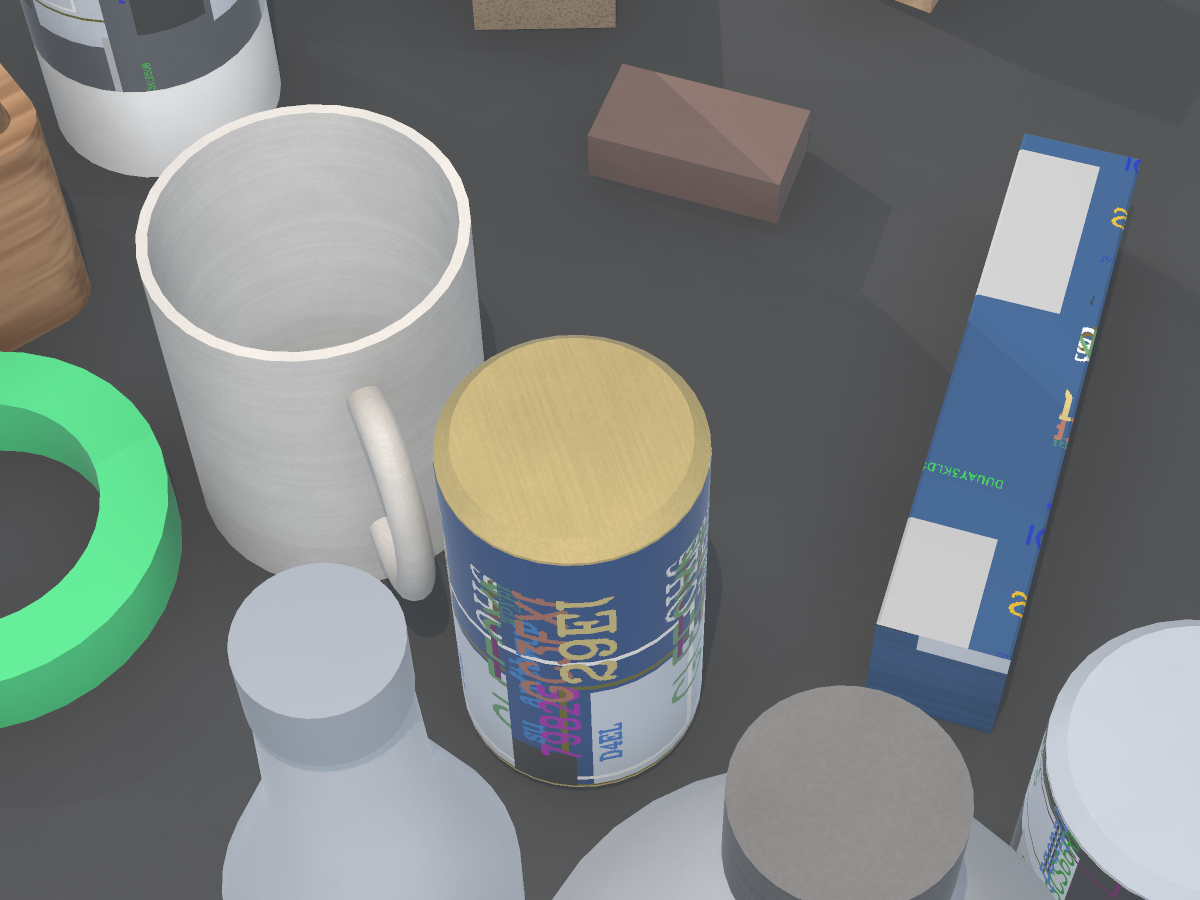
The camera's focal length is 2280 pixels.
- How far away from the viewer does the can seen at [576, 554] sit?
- That's 52.2 cm.
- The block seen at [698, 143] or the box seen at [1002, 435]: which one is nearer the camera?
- The box is nearer.
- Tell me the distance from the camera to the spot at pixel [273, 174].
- Somewhere near 63.4 cm.
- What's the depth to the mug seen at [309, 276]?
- The mug seen at [309, 276] sits about 67.3 cm away.
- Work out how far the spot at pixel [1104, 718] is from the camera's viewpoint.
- Somewhere near 50.6 cm.
